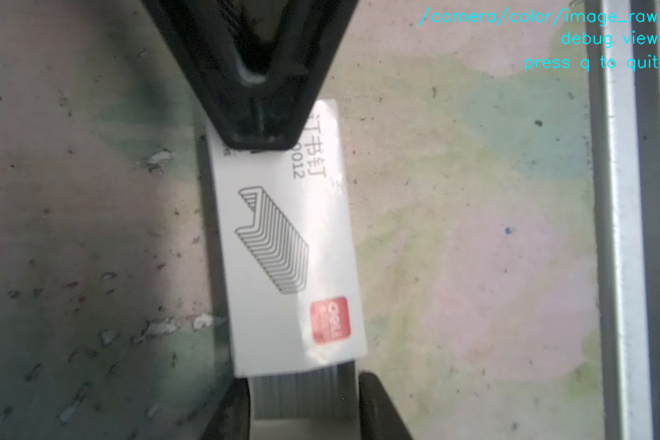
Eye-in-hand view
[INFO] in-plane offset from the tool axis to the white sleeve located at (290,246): left 0.2 centimeters, up 3.5 centimeters
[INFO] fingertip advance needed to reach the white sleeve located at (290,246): 0.7 centimeters
